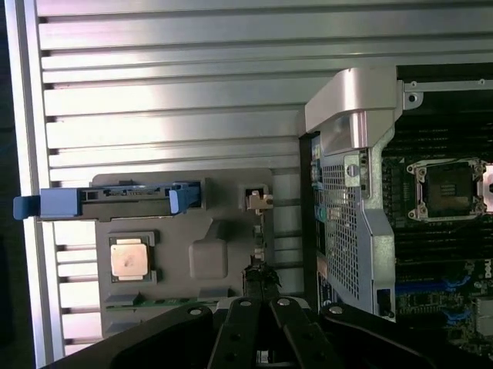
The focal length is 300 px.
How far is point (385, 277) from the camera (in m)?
0.214
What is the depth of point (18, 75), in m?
0.364
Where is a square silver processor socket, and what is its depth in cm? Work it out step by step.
Location: (129, 253)
Edge pixels: (129, 239), (129, 280)
Size in the image = 280 − 239 = 41 px
Physical size ≈ 4.9 cm
Depth = focal length × physical size ÷ size in the image = 300 × 4.9 ÷ 41 = 35.9 cm
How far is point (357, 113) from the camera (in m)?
0.216
